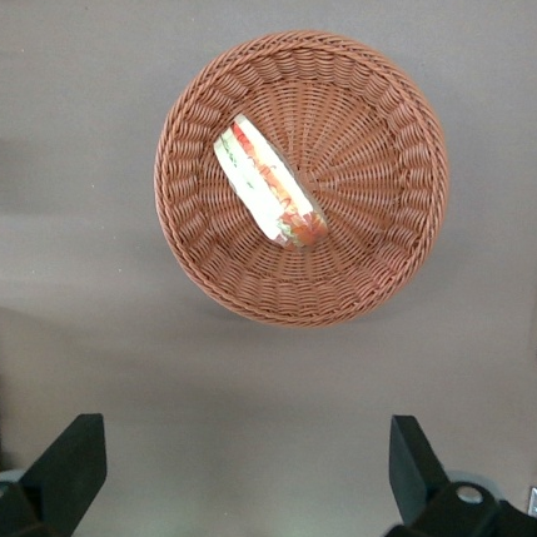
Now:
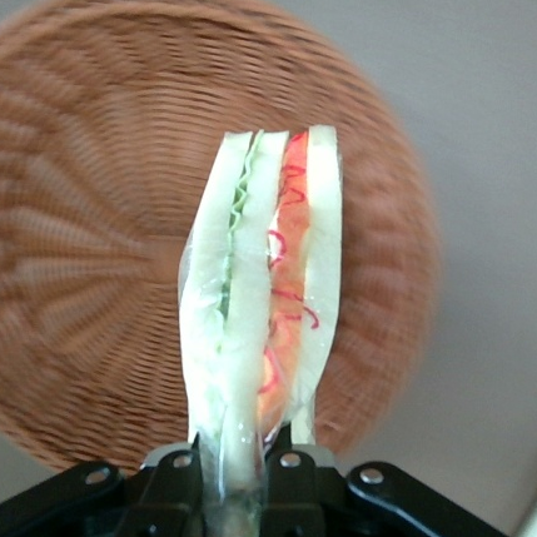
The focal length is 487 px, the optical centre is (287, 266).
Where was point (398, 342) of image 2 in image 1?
[439, 181]
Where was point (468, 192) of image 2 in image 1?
[450, 91]
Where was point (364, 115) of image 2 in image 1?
[382, 68]
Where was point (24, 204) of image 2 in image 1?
[207, 187]
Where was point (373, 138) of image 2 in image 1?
[390, 78]
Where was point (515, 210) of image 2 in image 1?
[480, 92]
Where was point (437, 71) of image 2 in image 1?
[410, 31]
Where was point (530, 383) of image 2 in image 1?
[526, 190]
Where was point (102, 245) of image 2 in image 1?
hidden
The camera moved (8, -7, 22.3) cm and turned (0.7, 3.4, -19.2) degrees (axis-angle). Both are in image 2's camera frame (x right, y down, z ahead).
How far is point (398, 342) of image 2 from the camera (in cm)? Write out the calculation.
Match in image 1: (439, 181)
Lens distortion: small
Corrected for the turn = (439, 181) rotated by (-0.7, -3.4, 19.2) degrees = (426, 237)
Disparity in y = 237 - 342 = -105 px
Pixels from centre = 237 - 266 = -29 px
Depth = (focal length · move down - pixels from centre · move ahead) / disparity = (487 · (-7) - (-29) · 22.3) / (-105) = (-3409 - (-646.7)) / (-105) = -2762.3 / (-105) = 26.3 cm
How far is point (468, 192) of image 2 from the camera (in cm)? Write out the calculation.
Match in image 1: (450, 91)
Lens distortion: small
Corrected for the turn = (450, 91) rotated by (-0.7, -3.4, 19.2) degrees = (464, 158)
Disparity in y = 158 - 192 = -34 px
Pixels from centre = 158 - 266 = -108 px
Depth = (focal length · move down - pixels from centre · move ahead) / disparity = (487 · (-7) - (-108) · 22.3) / (-34) = (-3409 - (-2408.4)) / (-34) = -1000.6 / (-34) = 29.4 cm
